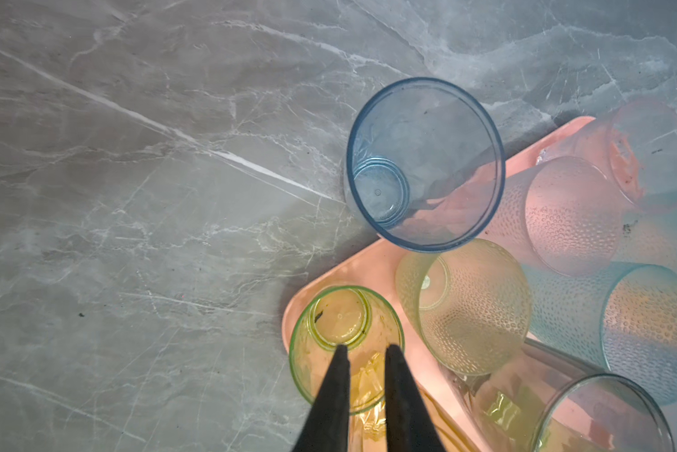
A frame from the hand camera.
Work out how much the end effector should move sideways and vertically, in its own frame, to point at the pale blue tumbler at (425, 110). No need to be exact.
3 centimeters right, 5 centimeters up
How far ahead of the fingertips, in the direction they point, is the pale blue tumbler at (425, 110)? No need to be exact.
11 centimeters
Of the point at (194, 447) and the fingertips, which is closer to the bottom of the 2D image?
the point at (194, 447)
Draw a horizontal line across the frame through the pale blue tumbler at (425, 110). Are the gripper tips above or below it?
below
